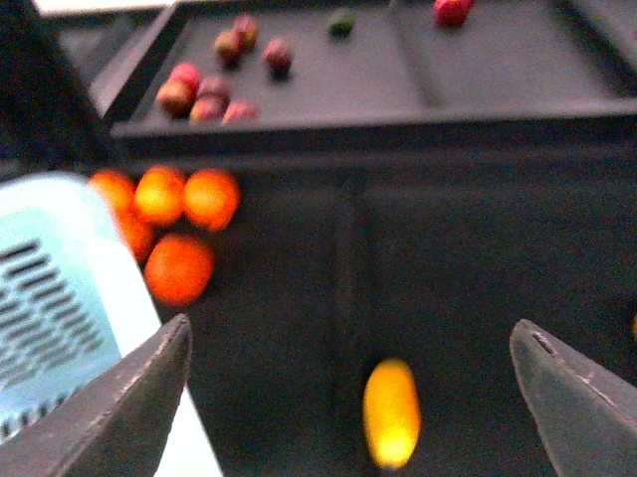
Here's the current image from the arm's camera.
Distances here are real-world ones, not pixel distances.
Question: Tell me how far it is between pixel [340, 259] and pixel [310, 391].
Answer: 21.9 cm

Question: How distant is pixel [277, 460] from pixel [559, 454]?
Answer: 44.8 cm

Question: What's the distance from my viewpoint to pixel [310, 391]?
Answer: 51.8 cm

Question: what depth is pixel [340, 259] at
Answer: 65.1 cm

